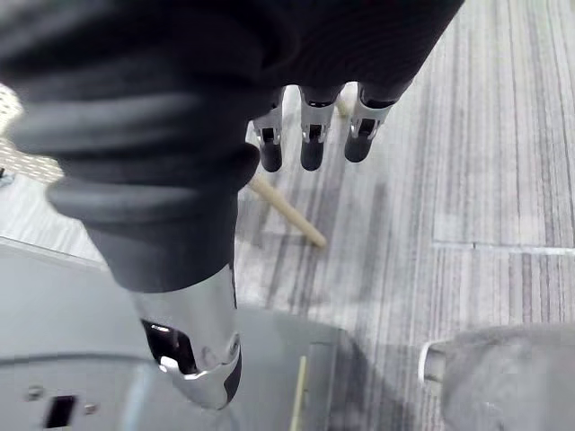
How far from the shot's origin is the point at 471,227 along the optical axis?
0.449m

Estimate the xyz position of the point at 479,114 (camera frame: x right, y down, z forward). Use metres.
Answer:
(0.374, -0.208, 0.511)

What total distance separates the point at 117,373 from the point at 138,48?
0.209 meters

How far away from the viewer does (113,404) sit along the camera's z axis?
0.593ft

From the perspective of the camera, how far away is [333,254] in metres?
0.557

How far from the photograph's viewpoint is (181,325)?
61 mm

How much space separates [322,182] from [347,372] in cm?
39.2

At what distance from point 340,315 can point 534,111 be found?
1.602 ft

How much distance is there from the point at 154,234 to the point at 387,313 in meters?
0.486

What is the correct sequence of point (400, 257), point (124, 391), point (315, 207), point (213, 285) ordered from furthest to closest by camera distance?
point (315, 207), point (400, 257), point (124, 391), point (213, 285)

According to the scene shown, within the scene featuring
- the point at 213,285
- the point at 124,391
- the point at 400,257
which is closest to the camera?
the point at 213,285

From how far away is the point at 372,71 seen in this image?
2.73 inches

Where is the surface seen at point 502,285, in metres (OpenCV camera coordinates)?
(0.328, 0.089, 0.401)

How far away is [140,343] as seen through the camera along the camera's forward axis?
194mm

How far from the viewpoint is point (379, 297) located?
1.578 ft

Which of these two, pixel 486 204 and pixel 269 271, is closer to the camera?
pixel 486 204

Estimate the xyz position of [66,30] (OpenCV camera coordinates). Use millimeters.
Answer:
(-27, -25, 35)

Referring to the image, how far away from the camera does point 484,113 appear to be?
0.507 meters

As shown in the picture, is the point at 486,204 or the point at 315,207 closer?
the point at 486,204

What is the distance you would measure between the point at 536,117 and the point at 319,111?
1.785 feet

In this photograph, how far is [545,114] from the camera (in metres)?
0.453

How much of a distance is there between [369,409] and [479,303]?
23.4cm

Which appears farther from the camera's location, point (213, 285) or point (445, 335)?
point (445, 335)
